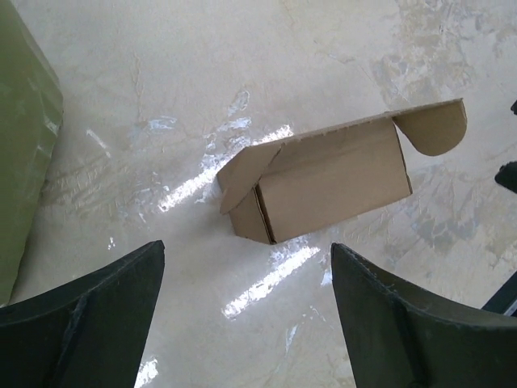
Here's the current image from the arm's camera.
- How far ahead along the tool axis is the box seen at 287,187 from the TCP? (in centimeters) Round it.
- Estimated 5 centimeters.
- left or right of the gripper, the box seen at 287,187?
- Right.
